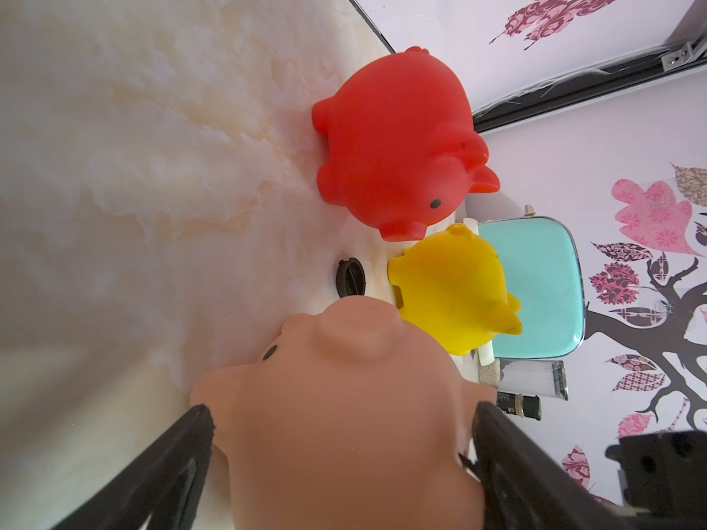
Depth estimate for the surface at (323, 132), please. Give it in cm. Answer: 22.6 cm
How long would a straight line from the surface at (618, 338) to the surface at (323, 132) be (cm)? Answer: 80.8 cm
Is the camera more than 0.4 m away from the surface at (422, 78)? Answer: no
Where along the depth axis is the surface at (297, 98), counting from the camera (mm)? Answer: 203 mm
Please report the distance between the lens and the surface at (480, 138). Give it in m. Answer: 0.176 m
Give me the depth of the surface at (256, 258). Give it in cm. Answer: 16.1 cm
